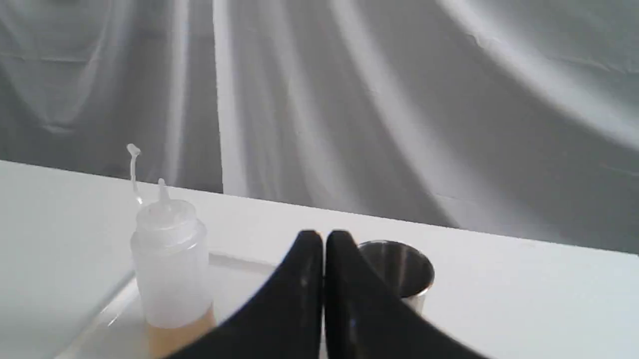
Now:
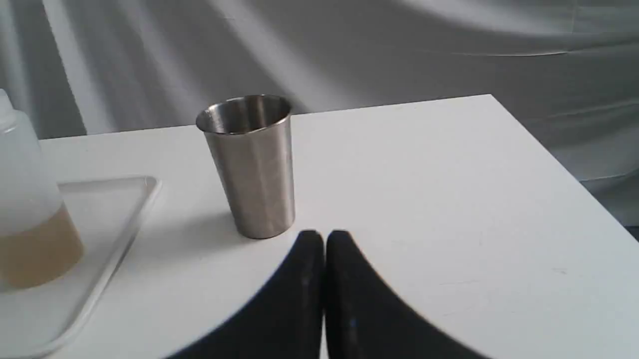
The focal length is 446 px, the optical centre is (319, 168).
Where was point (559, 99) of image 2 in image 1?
out of view
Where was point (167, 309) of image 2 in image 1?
out of view
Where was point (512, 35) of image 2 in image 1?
out of view
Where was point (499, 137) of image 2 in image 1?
out of view
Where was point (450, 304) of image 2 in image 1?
out of view
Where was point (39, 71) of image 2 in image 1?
[197, 111]
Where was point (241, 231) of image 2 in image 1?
out of view
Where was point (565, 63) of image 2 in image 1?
out of view
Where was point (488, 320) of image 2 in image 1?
out of view
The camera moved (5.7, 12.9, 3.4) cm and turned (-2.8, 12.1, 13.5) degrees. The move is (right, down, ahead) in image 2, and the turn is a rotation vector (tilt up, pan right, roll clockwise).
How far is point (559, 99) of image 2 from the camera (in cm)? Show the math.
Match in image 1: out of view, so can't triangulate
Depth by eye ≈ 98.8 cm
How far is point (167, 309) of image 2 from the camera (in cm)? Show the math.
Match in image 1: out of view, so can't triangulate
Depth by eye ≈ 36.2 cm
